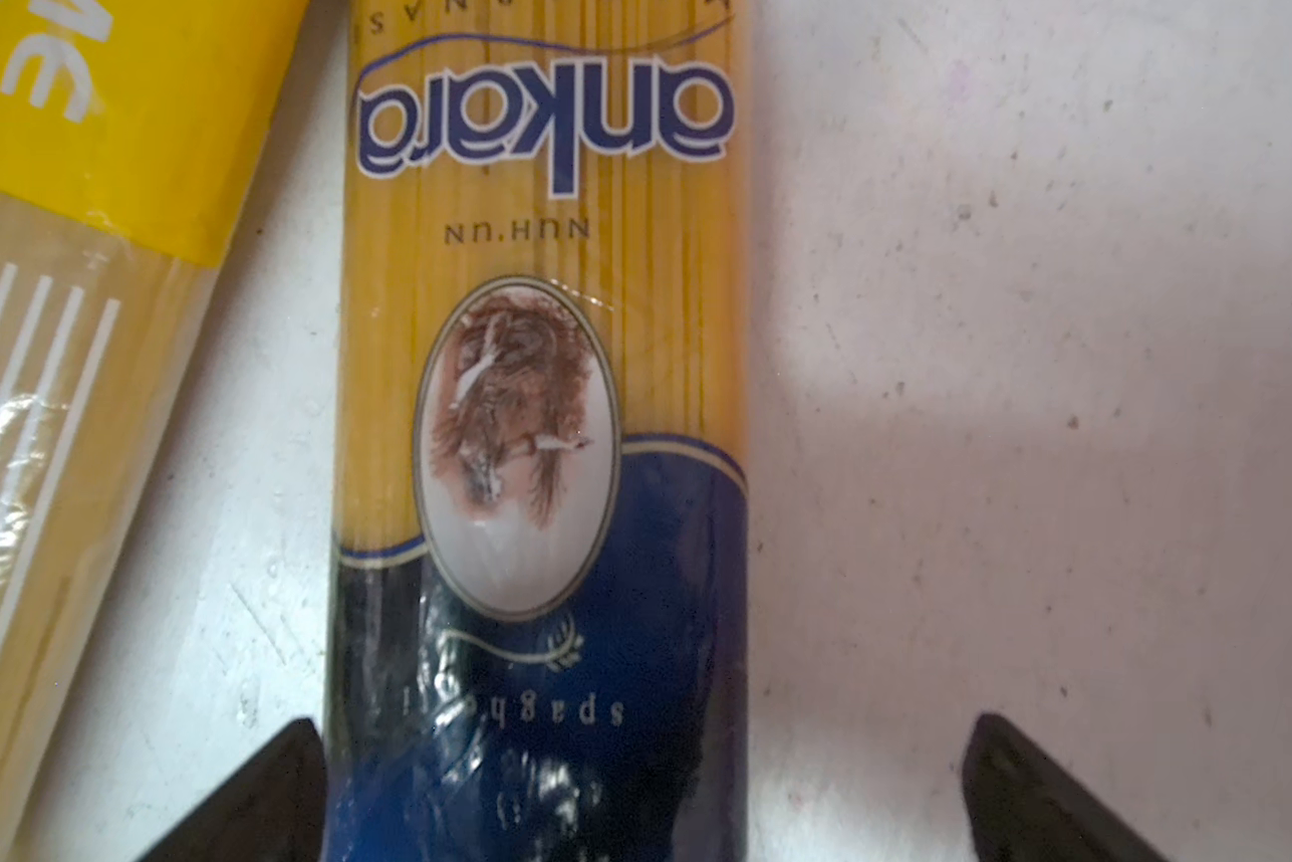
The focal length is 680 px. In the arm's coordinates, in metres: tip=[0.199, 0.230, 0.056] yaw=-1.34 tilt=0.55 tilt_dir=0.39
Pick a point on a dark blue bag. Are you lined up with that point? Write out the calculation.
Dark blue bag: at (542, 187)
Spot straight below the gripper: (655, 711)
Error right in the picture ≈ -0.021 m
Error up in the picture ≈ 0.083 m
Picture right, in the arm's axes = (cos(yaw), sin(yaw)) = (cos(-1.34), sin(-1.34)) = (0.229, -0.973)
Picture up, in the arm's axes = (-sin(yaw), cos(yaw)) = (0.973, 0.229)
Move = error right × picture right + error up × picture up = -0.021 × (0.229, -0.973) + 0.083 × (0.973, 0.229) = (0.076, 0.039) m
New position = tip + move = (0.199, 0.230) + (0.076, 0.039) = (0.275, 0.269) m
Length of the move = √(0.076² + 0.039²) = 0.085 m
Lined up (within 0.02 m)? 0.085 ≥ 0.02, so no
